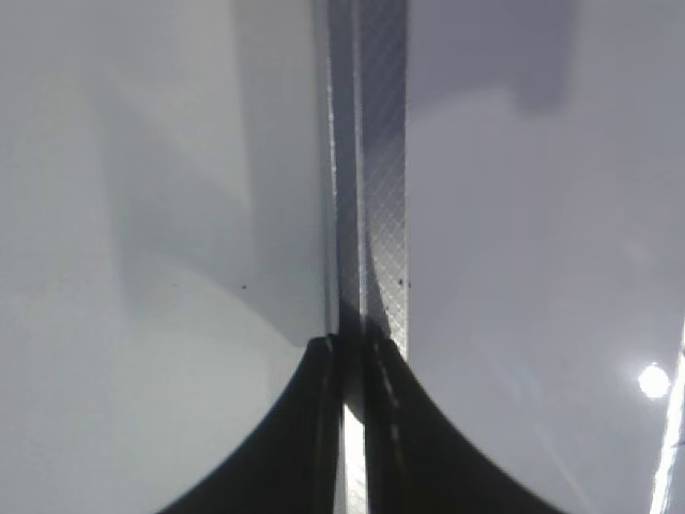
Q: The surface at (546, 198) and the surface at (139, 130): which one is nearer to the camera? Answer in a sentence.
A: In the comparison between the surface at (546, 198) and the surface at (139, 130), the closer to the camera is the surface at (139, 130).
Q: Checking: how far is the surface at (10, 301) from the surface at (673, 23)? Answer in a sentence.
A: A straight line from the surface at (10, 301) to the surface at (673, 23) would be 16.6 centimetres long.
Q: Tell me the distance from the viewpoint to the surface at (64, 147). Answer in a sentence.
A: As far as I can tell, the surface at (64, 147) is 11.3 centimetres from the camera.
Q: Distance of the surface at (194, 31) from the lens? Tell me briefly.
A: The depth of the surface at (194, 31) is 11.0 centimetres.
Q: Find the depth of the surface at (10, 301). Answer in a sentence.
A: Looking through the camera, the surface at (10, 301) is about 12.1 centimetres away.
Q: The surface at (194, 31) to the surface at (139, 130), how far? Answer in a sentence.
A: The estimated distance from the surface at (139, 130) to the surface at (194, 31) is 2.4 centimetres.
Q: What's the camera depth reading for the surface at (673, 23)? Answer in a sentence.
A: The camera is separated from the surface at (673, 23) by 12.3 centimetres.
